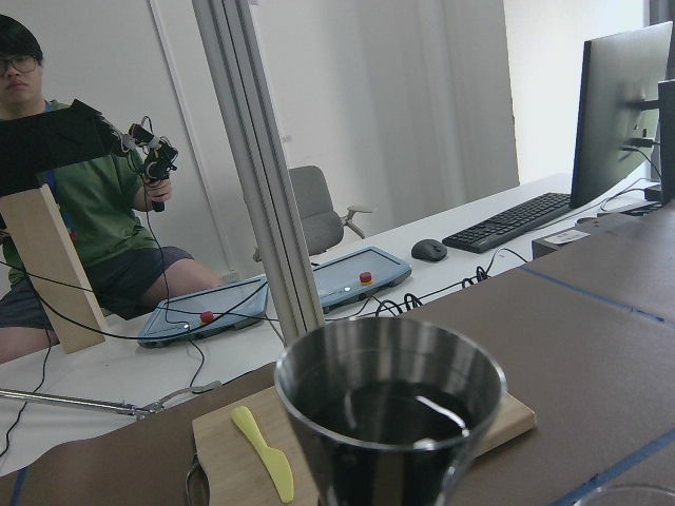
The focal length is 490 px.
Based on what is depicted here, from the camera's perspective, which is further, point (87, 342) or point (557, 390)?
point (87, 342)

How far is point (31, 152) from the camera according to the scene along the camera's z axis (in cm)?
106.2

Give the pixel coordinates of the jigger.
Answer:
(388, 421)

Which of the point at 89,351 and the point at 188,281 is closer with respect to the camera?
the point at 89,351

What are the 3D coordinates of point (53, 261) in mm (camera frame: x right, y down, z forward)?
(-659, 14, 1134)

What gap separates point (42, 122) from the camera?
3.467ft

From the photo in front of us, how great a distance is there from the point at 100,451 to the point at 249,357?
37.9 cm

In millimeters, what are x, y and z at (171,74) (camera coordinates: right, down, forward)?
(-798, -871, 2348)

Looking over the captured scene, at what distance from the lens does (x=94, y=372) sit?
1064mm

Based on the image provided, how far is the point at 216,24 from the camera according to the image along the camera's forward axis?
570 mm

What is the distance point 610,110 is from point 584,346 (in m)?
0.61

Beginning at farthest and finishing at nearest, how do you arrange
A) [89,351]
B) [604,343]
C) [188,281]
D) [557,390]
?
[188,281] → [89,351] → [604,343] → [557,390]

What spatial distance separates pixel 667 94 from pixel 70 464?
4.129 ft

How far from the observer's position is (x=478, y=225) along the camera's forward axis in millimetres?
1378

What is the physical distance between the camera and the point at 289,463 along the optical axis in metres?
0.51

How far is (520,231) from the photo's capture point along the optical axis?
4.211 ft

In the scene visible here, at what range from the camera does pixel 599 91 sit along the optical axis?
0.93m

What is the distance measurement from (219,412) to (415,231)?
39.37 inches
